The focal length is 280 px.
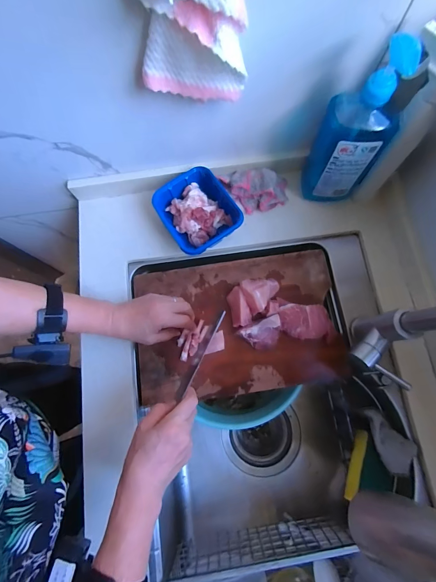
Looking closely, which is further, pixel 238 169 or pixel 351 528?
pixel 238 169

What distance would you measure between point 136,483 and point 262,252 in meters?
0.417

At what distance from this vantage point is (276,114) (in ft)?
1.503

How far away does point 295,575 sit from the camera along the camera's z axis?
50.3 cm

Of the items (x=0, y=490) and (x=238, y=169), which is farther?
(x=238, y=169)

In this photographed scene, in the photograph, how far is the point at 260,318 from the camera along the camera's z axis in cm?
51.1

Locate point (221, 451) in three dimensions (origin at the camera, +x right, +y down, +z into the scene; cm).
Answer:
(0.9, 37.2, 66.0)

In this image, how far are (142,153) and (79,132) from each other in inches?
3.94

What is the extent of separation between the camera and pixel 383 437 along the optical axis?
0.471 meters

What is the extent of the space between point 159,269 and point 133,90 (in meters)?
0.284

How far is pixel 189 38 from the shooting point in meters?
0.312

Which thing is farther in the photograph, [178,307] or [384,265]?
[384,265]

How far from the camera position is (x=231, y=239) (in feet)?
1.784

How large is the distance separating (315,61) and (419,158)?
0.719 ft

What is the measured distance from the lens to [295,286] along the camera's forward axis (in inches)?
21.08

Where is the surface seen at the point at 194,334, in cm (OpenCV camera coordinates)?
(-4.2, 7.7, 50.7)

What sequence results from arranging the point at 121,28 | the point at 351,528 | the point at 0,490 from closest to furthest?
1. the point at 0,490
2. the point at 351,528
3. the point at 121,28

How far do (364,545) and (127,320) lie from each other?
37.0cm

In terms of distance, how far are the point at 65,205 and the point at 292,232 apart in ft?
1.574

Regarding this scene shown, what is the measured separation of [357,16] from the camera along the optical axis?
33.6 cm

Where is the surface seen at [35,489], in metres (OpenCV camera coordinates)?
(-0.176, 0.192, 0.274)

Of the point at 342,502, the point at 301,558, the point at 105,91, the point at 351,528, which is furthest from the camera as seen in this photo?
the point at 342,502

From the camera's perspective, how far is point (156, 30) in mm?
300
